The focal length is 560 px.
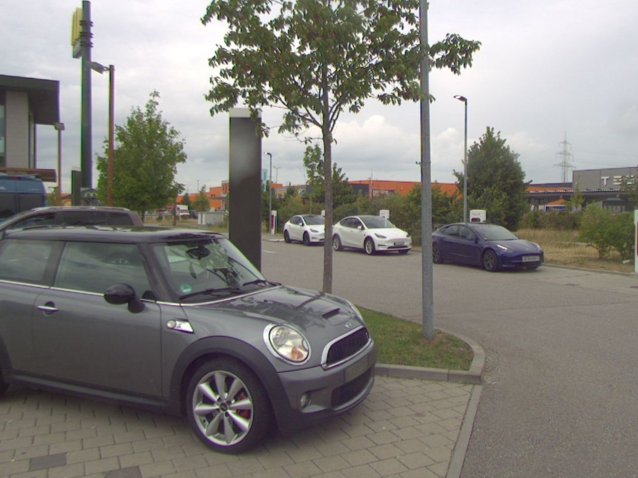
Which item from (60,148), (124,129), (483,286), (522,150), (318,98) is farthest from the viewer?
(60,148)

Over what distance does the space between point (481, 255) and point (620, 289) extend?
209 inches

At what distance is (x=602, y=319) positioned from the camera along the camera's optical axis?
8375 mm

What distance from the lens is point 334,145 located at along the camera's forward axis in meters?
7.20

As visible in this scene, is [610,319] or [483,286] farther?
[483,286]

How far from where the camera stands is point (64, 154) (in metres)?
29.2

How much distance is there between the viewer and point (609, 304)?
32.0ft

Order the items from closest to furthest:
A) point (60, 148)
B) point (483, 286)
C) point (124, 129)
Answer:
point (483, 286), point (124, 129), point (60, 148)

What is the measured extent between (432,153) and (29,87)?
3526cm

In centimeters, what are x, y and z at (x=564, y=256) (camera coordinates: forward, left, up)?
(1938, -858, -58)

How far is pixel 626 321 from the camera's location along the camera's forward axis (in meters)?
8.24

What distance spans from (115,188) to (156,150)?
1.78 meters

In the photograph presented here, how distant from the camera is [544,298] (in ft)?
35.6

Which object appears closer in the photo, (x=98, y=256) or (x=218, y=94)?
(x=98, y=256)

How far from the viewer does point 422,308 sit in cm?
911

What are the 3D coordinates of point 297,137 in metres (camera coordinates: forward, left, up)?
(7.26, 0.27, 1.27)

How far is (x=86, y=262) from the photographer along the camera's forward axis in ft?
18.7

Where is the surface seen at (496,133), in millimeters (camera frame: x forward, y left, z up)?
(28382, -9107, 5216)

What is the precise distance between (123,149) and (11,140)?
2181cm

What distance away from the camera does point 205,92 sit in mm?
7346

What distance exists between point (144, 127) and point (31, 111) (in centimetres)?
3166

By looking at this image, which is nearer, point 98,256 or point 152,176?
point 98,256

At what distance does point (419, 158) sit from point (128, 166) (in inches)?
533
